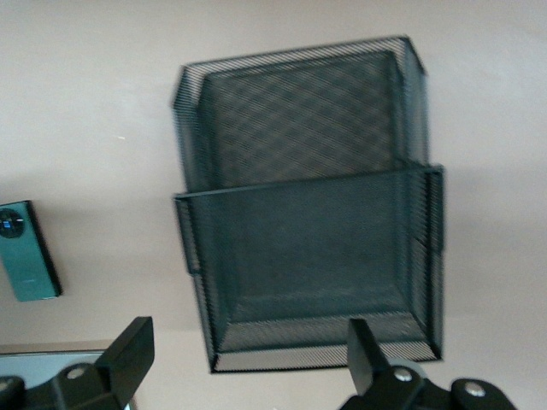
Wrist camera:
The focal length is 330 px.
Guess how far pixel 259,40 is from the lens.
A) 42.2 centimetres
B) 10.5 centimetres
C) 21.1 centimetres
A
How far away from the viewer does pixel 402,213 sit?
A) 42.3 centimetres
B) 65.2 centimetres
A
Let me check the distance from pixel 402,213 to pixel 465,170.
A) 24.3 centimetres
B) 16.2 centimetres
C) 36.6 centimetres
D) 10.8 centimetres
D
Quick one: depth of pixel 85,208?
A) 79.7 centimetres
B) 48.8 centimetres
B
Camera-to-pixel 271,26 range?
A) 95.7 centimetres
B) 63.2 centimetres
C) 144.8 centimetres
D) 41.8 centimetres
D
